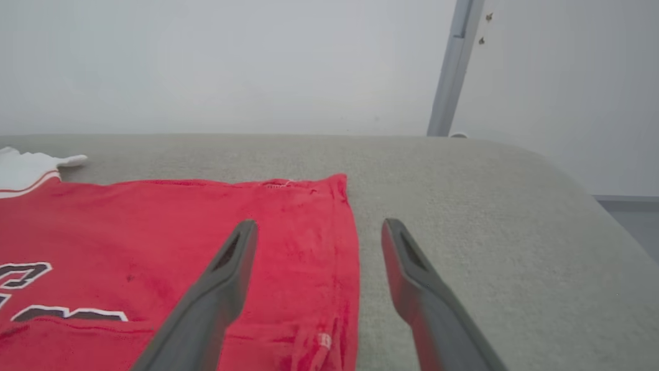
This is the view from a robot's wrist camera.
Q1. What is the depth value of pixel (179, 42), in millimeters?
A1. 501

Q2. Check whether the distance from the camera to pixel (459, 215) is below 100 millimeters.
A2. No

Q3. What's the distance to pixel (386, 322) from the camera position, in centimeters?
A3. 20.5

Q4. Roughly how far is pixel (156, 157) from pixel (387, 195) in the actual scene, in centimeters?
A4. 26.6

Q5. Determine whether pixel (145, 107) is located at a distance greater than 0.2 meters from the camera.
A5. Yes

